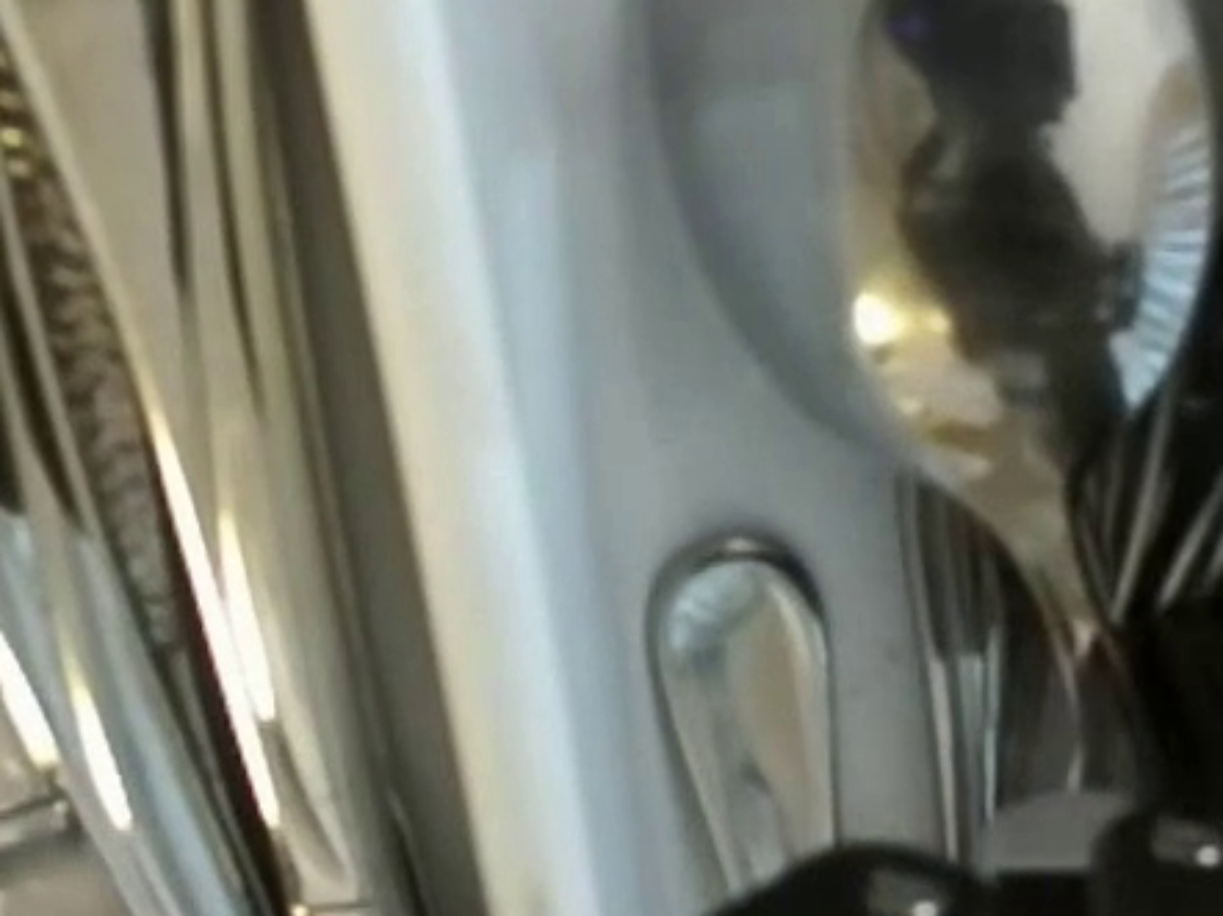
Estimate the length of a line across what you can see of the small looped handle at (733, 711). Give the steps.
Actual span ≈ 1.5 cm
Endpoints: (666, 719), (831, 702)
Span in pixels = √((831 - 666)² + (719 - 702)²) = 166 px
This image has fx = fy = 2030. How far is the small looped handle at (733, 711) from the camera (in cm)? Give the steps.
Distance from the camera = focal length × actual span / span in pixels = 2030 × 1.5 / 166 = 18.3 cm
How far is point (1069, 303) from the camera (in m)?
0.15
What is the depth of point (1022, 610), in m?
0.17
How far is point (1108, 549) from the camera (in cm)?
15.9
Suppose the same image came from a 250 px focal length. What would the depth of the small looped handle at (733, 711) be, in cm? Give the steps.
Distance from the camera = focal length × actual span / span in pixels = 250 × 1.5 / 166 = 2.3 cm
